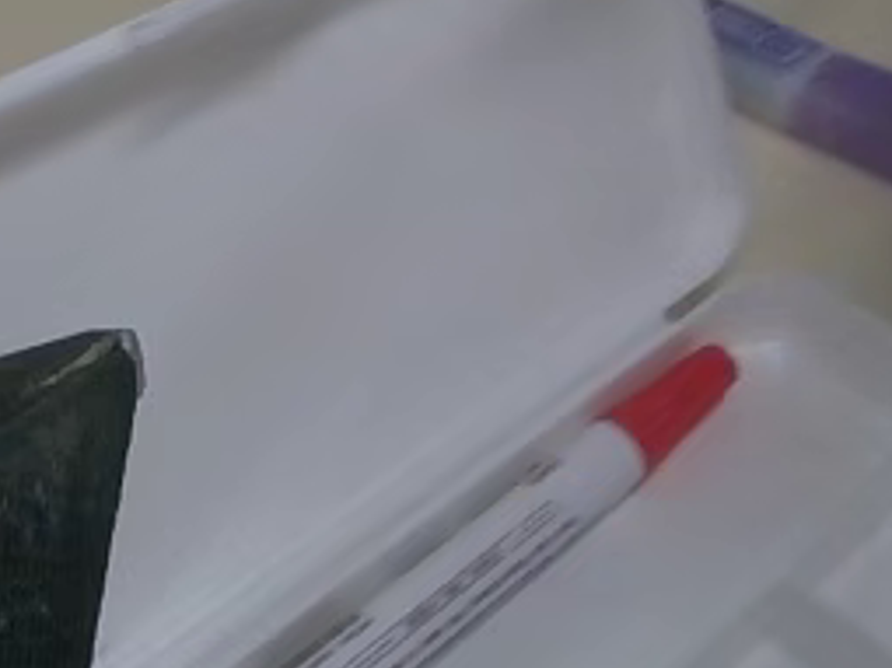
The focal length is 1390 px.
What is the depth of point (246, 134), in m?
0.21
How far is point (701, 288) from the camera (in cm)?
28.0
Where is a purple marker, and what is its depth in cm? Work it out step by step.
Location: (886, 124)
Edges: (800, 142), (840, 53)
Size in the image = √((840 − 800)² + (142 − 53)²) = 98 px
Real size ≈ 2.4 cm
Depth = focal length × real size ÷ size in the image = 1390 × 2.4 ÷ 98 = 34.0 cm
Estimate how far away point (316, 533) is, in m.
0.22
